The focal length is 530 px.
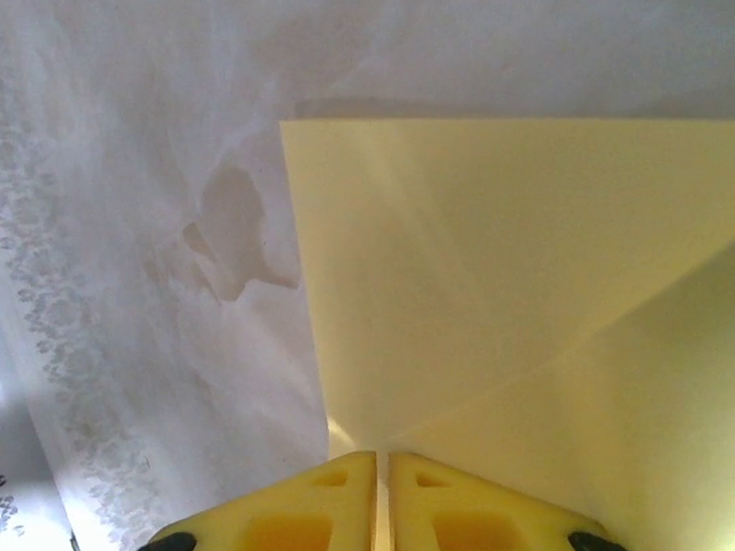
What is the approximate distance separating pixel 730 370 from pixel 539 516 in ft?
0.101

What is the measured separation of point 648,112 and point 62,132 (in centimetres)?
19.0

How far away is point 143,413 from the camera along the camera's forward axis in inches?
8.31

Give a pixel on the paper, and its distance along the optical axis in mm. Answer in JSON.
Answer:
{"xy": [531, 258], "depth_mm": 61}

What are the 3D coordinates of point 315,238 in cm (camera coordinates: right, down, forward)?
(-0.9, -0.6, 9.2)

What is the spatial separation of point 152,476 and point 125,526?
0.484 metres

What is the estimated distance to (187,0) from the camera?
0.101m

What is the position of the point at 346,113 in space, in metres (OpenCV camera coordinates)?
(-0.003, -0.024, 0.078)

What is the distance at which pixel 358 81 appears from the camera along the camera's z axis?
0.074 m

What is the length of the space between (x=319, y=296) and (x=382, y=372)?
0.018 meters

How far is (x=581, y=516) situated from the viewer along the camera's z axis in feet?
0.216

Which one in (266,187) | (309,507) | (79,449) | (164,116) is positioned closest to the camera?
(309,507)

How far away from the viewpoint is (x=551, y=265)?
6.0cm

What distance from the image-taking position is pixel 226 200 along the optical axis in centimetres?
11.2

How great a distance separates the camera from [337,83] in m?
0.077

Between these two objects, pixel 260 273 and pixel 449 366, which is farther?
pixel 260 273

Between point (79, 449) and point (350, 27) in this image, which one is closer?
point (350, 27)

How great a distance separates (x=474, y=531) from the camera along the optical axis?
0.071m
